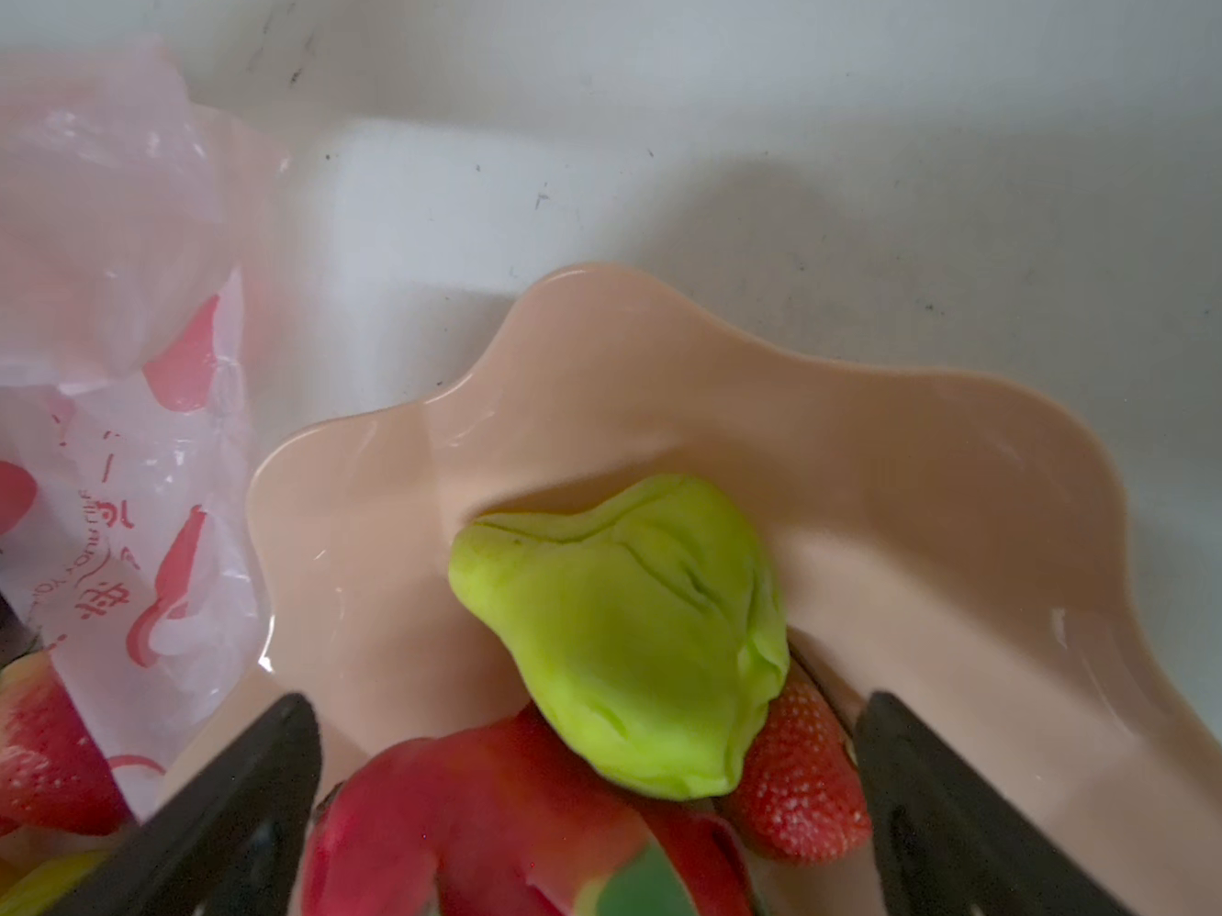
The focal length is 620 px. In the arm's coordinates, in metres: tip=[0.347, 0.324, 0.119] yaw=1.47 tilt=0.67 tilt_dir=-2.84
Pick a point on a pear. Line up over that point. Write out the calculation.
Pear: pixel (628, 633)
Spot straight below the gripper: (623, 667)
Offset right in the picture ~ 0.000 m
Offset up in the picture ~ 0.006 m
Picture right, in the arm's axes = (cos(yaw), sin(yaw)) = (cos(1.47), sin(1.47)) = (0.101, 0.995)
Picture up, in the arm's axes = (-sin(yaw), cos(yaw)) = (-0.995, 0.101)
Move = offset right * picture right + offset up * picture up = 0.000 * (0.101, 0.995) + 0.006 * (-0.995, 0.101) = (-0.006, 0.001) m
New position = tip + move = (0.347, 0.324) + (-0.006, 0.001) = (0.341, 0.325) m
Distance to move = sqrt((-0.006)**2 + 0.001**2) = 0.006 m
Lined up to begin with (within 0.02 m)? 0.006 < 0.02, so yes
